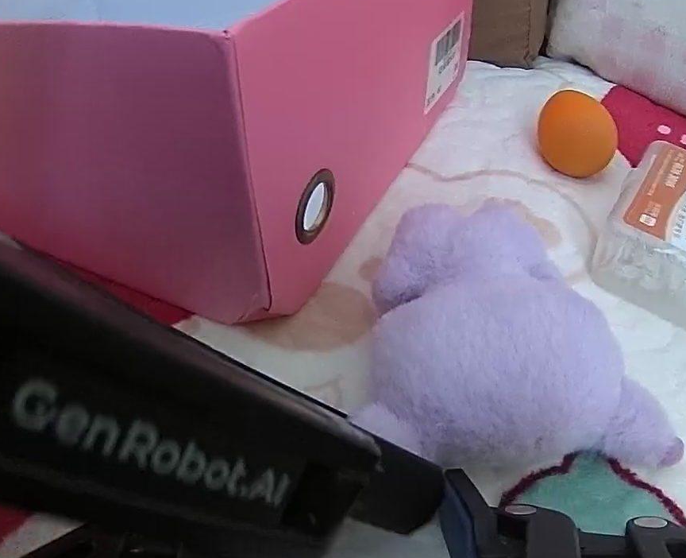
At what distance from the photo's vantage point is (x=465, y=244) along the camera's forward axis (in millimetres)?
187

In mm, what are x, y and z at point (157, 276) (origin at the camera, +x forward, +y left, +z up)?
(204, 66, 2)

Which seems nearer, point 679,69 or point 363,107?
point 363,107

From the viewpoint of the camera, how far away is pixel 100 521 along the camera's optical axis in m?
0.05

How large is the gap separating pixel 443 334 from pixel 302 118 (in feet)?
0.24

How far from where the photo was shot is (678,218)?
0.20 metres

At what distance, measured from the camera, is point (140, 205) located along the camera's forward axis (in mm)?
180

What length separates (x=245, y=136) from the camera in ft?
0.47

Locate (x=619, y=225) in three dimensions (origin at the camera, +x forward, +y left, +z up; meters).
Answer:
(0.203, -0.102, 0.022)

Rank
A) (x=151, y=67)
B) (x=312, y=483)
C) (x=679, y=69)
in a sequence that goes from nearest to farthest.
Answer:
1. (x=312, y=483)
2. (x=151, y=67)
3. (x=679, y=69)

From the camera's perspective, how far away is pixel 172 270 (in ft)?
0.65

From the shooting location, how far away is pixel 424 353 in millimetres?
157

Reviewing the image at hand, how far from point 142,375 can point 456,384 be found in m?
0.12

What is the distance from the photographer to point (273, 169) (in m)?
0.16

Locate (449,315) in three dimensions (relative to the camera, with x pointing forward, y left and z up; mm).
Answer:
(163, -30, -10)

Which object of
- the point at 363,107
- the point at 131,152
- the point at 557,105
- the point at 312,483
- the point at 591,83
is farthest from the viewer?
the point at 591,83

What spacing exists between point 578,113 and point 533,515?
0.734ft

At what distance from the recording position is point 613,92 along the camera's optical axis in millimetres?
337

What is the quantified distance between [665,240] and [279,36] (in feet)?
0.50

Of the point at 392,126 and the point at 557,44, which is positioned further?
the point at 557,44

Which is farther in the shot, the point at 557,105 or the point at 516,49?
the point at 516,49

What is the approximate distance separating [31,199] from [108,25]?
0.10m

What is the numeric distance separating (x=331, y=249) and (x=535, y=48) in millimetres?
243
